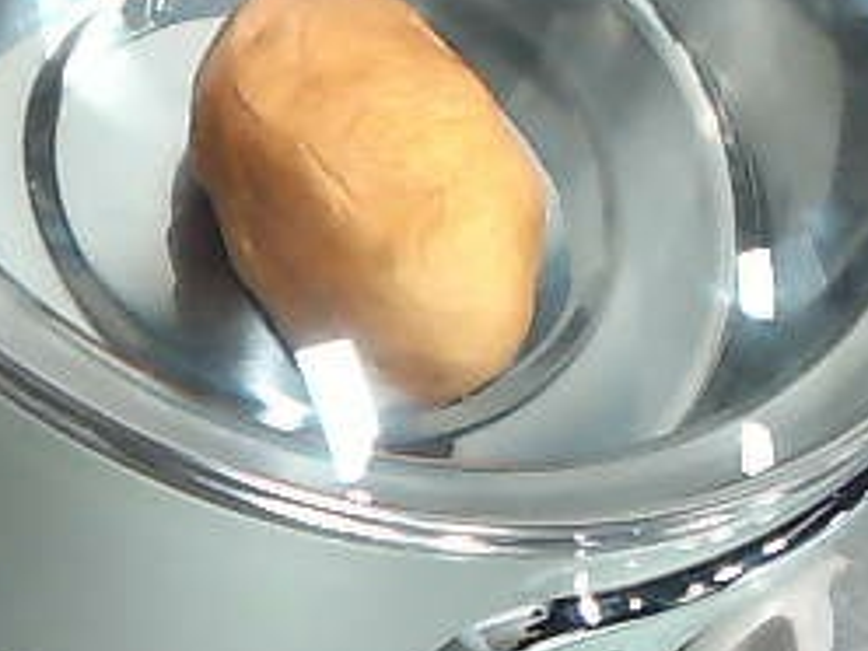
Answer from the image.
> What width must the gripper clear to close on the potato? A rough figure will do.
It's about 9 cm across.
